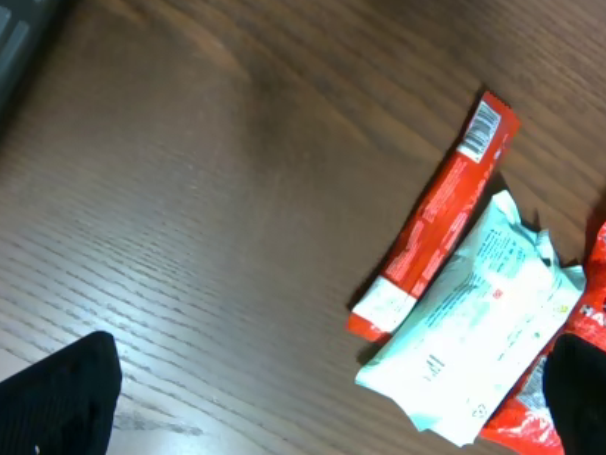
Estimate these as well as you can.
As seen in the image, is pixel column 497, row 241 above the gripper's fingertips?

Yes

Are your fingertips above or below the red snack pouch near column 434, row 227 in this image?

Below

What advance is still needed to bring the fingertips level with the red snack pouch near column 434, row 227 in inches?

6.4 inches

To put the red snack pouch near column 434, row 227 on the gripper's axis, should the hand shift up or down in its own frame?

Down

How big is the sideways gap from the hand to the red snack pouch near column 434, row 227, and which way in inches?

Right 2.4 inches

